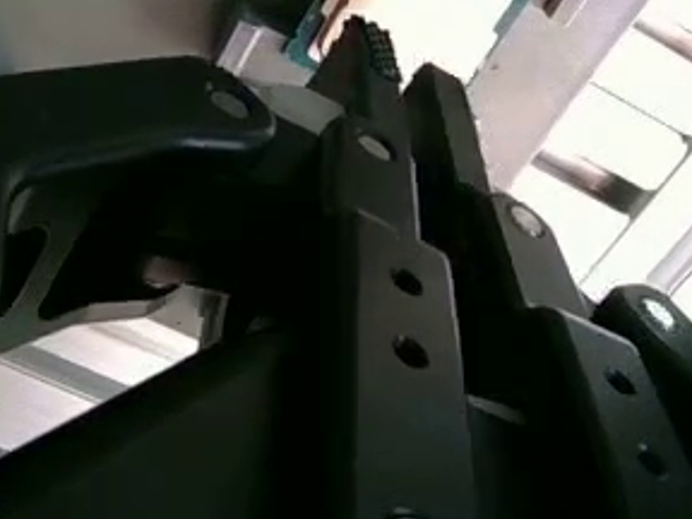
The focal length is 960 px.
How far does the camera sit from point (92,13)?
Answer:
About 0.198 m.
If you measured from the camera, would point (6,10) or point (642,472) be closer?
Answer:
Point (642,472).
Give the depth of point (515,121) relative to the camera.
Answer:
About 0.215 m.
Is point (193,409) less than 0.04 m out from the lens?
Answer:
Nope.
what is distance between point (193,409) and point (92,13)
Answer:
About 0.141 m.
How much farther than point (640,440) is point (606,267) from the camera?
Answer:
About 0.156 m.
